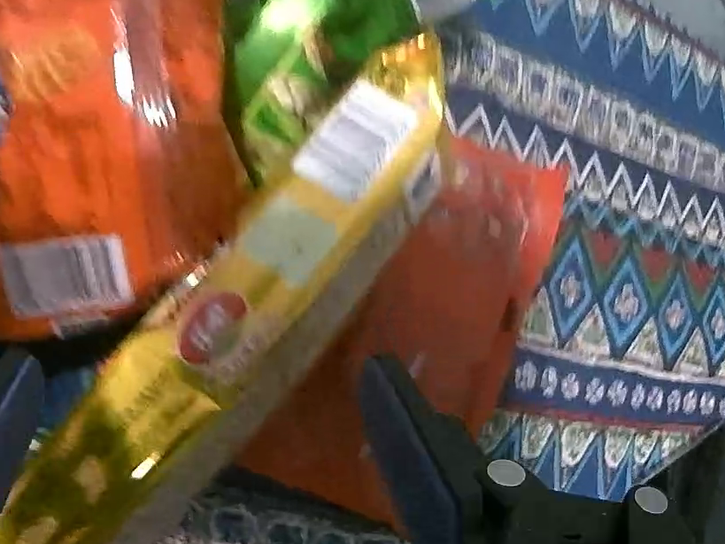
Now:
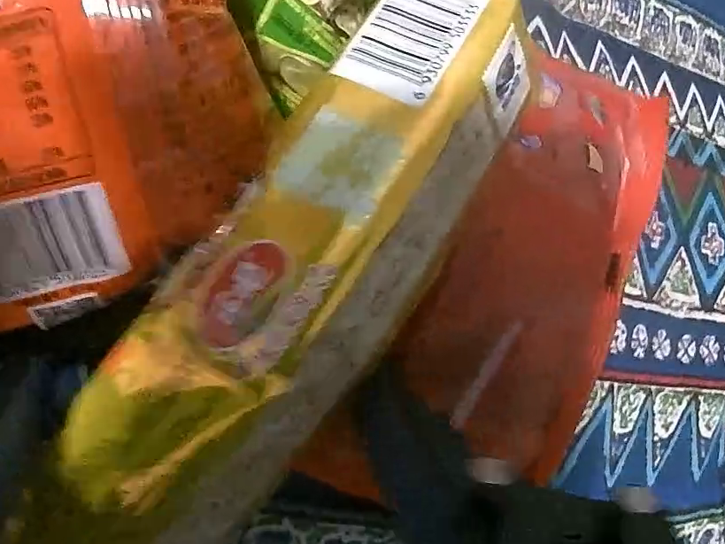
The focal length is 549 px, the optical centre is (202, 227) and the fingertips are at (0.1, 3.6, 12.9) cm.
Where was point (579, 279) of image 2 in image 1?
[479, 325]
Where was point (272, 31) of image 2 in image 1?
[254, 122]
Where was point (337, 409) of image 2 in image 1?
[283, 413]
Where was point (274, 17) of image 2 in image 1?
[257, 113]
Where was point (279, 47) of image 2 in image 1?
[258, 135]
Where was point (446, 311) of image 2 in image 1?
[366, 349]
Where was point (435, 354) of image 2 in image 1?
[361, 377]
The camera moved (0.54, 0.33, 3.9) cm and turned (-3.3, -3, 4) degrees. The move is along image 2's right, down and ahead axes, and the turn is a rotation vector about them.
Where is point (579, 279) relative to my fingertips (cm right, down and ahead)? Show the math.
Match in image 1: (479, 325)
Lens distortion: too large to triangulate
Estimated depth ≈ 11.1 cm
Right of the camera ≈ 9.3 cm
Down from the camera ≈ 1.3 cm
Offset = (right, down, depth) − fingertips = (9.3, 1.3, 11.1) − (0.1, 3.6, 12.9) = (9.2, -2.3, -1.8) cm
Would the fingertips close on that exact spot? no
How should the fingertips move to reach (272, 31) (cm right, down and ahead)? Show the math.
Match in image 1: (254, 122)
Lens distortion: too large to triangulate
Estimated depth ≈ 11.7 cm
Right of the camera ≈ 1.6 cm
Down from the camera ≈ -4.4 cm
Offset = (right, down, depth) − fingertips = (1.6, -4.4, 11.7) − (0.1, 3.6, 12.9) = (1.5, -8.0, -1.2) cm
Would the fingertips close on that exact spot? no
